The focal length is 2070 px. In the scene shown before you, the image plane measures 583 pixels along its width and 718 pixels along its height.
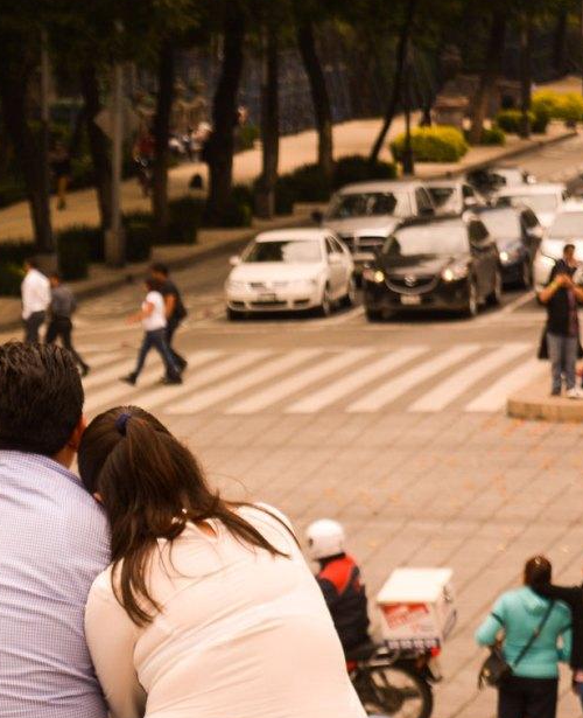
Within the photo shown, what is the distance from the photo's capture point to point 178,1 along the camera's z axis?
36813 mm

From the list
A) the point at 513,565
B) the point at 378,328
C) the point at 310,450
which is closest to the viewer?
the point at 513,565

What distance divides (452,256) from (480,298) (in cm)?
105

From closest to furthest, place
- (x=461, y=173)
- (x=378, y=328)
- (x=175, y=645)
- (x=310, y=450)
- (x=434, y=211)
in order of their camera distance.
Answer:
(x=175, y=645) < (x=310, y=450) < (x=378, y=328) < (x=434, y=211) < (x=461, y=173)

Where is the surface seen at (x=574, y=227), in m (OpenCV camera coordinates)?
(4.73, -2.20, 34.82)

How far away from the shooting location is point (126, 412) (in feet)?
16.7

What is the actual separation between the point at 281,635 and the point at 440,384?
21.3 meters

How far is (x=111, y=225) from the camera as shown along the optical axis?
137 ft

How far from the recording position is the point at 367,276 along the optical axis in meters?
33.4

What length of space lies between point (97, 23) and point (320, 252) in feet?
20.6

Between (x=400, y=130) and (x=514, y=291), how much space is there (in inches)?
1626

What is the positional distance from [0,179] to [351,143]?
2183 centimetres

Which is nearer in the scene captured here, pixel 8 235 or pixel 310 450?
pixel 310 450

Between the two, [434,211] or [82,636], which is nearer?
[82,636]

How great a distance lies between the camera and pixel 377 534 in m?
18.2

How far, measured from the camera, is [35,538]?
4.93m

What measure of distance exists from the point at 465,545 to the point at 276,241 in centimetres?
1819

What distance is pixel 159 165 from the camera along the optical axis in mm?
44983

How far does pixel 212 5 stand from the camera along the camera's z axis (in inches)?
1805

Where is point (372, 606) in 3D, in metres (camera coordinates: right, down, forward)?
(0.64, 1.94, 16.20)

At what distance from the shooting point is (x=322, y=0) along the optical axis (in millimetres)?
48396

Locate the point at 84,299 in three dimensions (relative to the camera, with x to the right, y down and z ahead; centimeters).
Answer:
(-381, -109, 3811)

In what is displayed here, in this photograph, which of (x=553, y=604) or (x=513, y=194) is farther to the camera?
(x=513, y=194)
